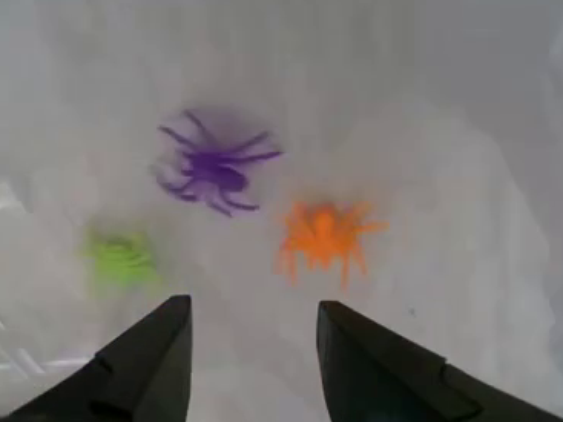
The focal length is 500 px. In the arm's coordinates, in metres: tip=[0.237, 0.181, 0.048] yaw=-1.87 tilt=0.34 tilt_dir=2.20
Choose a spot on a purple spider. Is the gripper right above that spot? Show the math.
Purple spider: pixel (214, 161)
Going straight down, the gripper lands at: (286, 195)
Gap right in the image ≈ -0.023 m
Gap up in the image ≈ 0.009 m
Image right, in the arm's axes = (cos(yaw), sin(yaw)) = (cos(-1.87), sin(-1.87)) = (-0.295, -0.956)
Image up, in the arm's axes = (-sin(yaw), cos(yaw)) = (0.956, -0.295)
Move = gap right × image right + gap up × image up = -0.023 × (-0.295, -0.956) + 0.009 × (0.956, -0.295) = (0.015, 0.019) m
Goal = tip + move = (0.237, 0.181) + (0.015, 0.019) = (0.252, 0.200) m
Length of the move = √(0.015² + 0.019²) = 0.024 m
Lined up (within 0.02 m)? 0.024 ≥ 0.02, so no
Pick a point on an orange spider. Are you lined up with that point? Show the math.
Orange spider: pixel (324, 235)
Going straight down, the gripper lands at: (286, 195)
Gap right in the image ≈ 0.013 m
Gap up in the image ≈ -0.014 m
Image right, in the arm's axes = (cos(yaw), sin(yaw)) = (cos(-1.87), sin(-1.87)) = (-0.295, -0.956)
Image up, in the arm's axes = (-sin(yaw), cos(yaw)) = (0.956, -0.295)
Move = gap right × image right + gap up × image up = 0.013 × (-0.295, -0.956) + (-0.014) × (0.956, -0.295) = (-0.017, -0.008) m
Goal = tip + move = (0.237, 0.181) + (-0.017, -0.008) = (0.220, 0.173) m
Length of the move = √((-0.017)² + (-0.008)²) = 0.019 m
Lined up (within 0.02 m)? 0.019 < 0.02, so yes
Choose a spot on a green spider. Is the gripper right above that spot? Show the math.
Green spider: pixel (117, 255)
Going straight down, the gripper lands at: (286, 195)
Gap right in the image ≈ -0.058 m
Gap up in the image ≈ -0.033 m
Image right, in the arm's axes = (cos(yaw), sin(yaw)) = (cos(-1.87), sin(-1.87)) = (-0.295, -0.956)
Image up, in the arm's axes = (-sin(yaw), cos(yaw)) = (0.956, -0.295)
Move = gap right × image right + gap up × image up = -0.058 × (-0.295, -0.956) + (-0.033) × (0.956, -0.295) = (-0.014, 0.065) m
Goal = tip + move = (0.237, 0.181) + (-0.014, 0.065) = (0.223, 0.246) m
Length of the move = √((-0.014)² + 0.065²) = 0.066 m
Lined up (within 0.02 m)? 0.066 ≥ 0.02, so no
